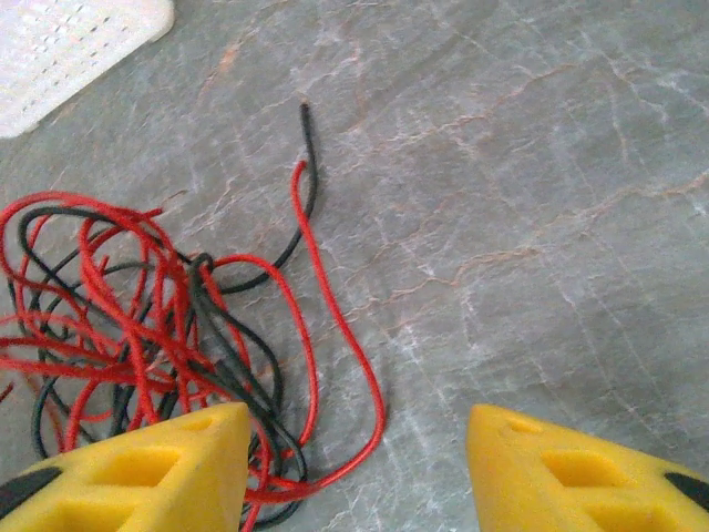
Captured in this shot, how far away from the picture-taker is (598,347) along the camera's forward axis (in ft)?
0.429

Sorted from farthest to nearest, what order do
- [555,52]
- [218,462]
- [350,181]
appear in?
[350,181] > [555,52] > [218,462]

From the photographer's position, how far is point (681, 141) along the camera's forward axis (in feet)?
0.420

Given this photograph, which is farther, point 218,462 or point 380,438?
point 380,438

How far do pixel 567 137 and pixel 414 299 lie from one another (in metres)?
0.076

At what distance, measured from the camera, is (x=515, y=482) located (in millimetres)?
67

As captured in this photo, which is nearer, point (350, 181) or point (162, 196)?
point (350, 181)

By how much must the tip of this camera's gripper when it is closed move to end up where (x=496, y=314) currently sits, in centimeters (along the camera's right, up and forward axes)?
(4.6, 1.8, 5.4)

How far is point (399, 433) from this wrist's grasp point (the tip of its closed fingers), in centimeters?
7.1

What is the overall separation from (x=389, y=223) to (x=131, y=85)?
0.709 feet

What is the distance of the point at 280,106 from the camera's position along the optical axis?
0.690ft

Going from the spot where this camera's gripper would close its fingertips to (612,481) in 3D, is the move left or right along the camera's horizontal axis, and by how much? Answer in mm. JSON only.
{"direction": "right", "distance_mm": 39}

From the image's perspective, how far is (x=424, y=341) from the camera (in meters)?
0.158

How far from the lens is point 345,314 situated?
0.176 metres

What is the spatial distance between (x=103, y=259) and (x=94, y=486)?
23.7 cm

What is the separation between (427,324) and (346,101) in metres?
0.104

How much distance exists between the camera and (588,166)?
140 mm

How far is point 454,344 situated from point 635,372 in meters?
0.054

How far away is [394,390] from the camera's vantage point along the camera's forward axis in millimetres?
161

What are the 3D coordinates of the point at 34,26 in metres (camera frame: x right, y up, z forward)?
(-0.170, 0.124, 0.226)

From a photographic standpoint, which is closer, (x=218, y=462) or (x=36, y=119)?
(x=218, y=462)

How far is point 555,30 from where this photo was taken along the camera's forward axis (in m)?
0.151

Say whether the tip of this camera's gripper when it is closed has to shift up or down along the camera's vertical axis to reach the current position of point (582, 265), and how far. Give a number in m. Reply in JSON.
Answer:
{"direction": "up", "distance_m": 0.034}

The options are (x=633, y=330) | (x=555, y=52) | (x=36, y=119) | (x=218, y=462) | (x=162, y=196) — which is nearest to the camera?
(x=218, y=462)

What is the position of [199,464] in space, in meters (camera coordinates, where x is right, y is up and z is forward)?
(-0.025, -0.031, 0.067)

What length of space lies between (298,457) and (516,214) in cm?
12.3

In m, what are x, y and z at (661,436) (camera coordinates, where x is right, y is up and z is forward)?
(0.085, -0.049, 0.120)
